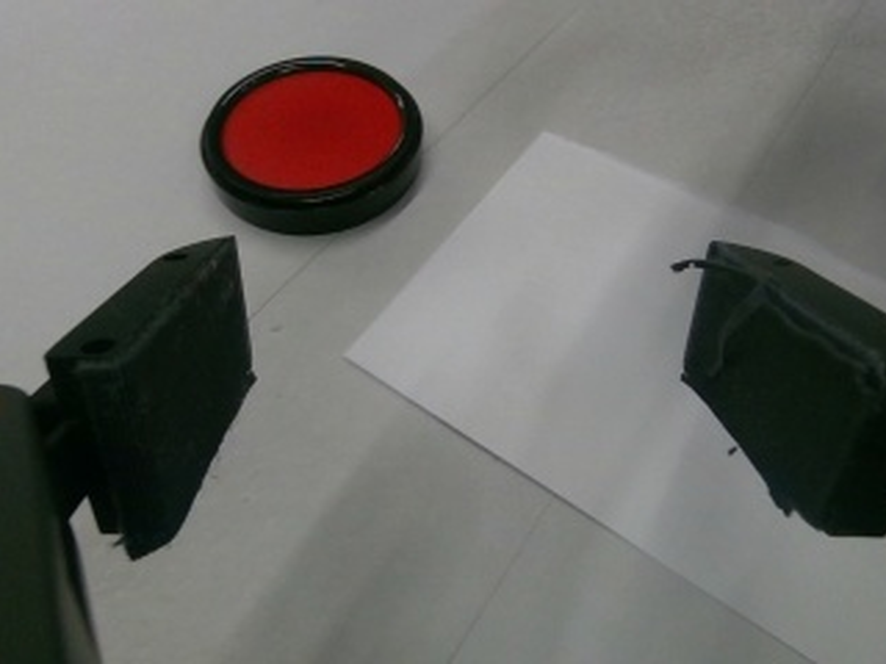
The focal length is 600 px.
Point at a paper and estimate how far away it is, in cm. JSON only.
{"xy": [530, 336], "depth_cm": 16.2}
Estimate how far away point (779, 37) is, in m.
0.23
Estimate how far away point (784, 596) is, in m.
0.13
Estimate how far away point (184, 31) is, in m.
0.23
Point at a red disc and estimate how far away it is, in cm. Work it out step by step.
Pixel: (314, 128)
Edge pixels: (221, 139), (400, 122)
Apparent size = sqrt((400 - 221)**2 + (139 - 122)**2) = 180 px
Real size ~ 5.6 cm
Depth = focal length * real size / apparent size = 600 * 5.6 / 180 = 18.7 cm
